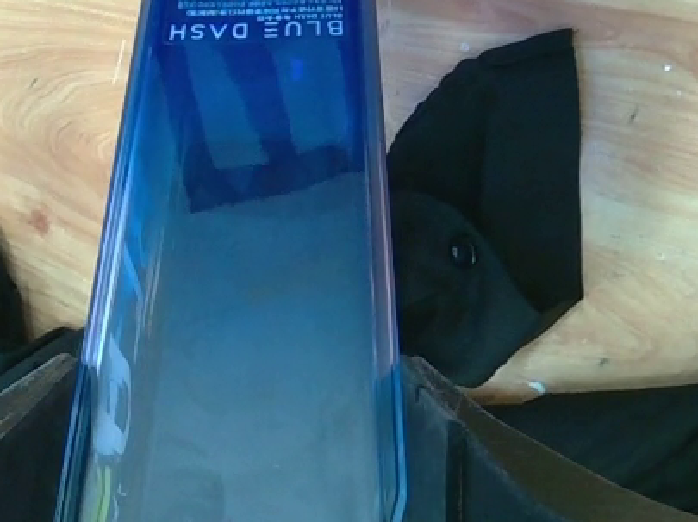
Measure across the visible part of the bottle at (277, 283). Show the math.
Real size ≈ 5.8 cm
Edges: (99, 259), (392, 300)
Apparent size = √((392 - 99)² + (300 - 259)²) = 296 px
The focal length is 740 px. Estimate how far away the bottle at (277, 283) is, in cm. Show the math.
Depth = focal length · real size / apparent size = 740 · 5.8 / 296 = 14.5 cm
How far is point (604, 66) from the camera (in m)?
0.251
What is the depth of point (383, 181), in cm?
15.7
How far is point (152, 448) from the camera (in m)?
0.129
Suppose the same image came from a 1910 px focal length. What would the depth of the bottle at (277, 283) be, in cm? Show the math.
Depth = focal length · real size / apparent size = 1910 · 5.8 / 296 = 37.4 cm
